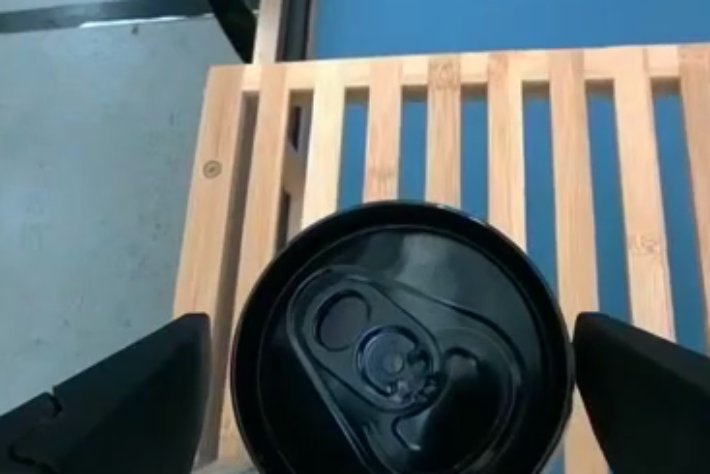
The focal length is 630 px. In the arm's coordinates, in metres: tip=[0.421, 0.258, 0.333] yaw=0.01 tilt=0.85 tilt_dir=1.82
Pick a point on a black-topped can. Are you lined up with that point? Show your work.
Black-topped can: pixel (403, 362)
Spot straight below the gripper: (393, 342)
Error right in the picture: about 0.001 m
Error up in the picture: about -0.004 m
Picture right, in the arm's axes = (cos(yaw), sin(yaw)) = (cos(0.01), sin(0.01)) = (1.000, 0.010)
Picture up, in the arm's axes = (-sin(yaw), cos(yaw)) = (-0.010, 1.000)
Move = error right * picture right + error up * picture up = 0.001 * (1.000, 0.010) + (-0.004) * (-0.010, 1.000) = (0.001, -0.004) m
Goal = tip + move = (0.421, 0.258) + (0.001, -0.004) = (0.422, 0.254) m
Length of the move = sqrt(0.001^2 + (-0.004)^2) = 0.004 m
Lined up (within 0.02 m)? 0.004 < 0.02, so yes
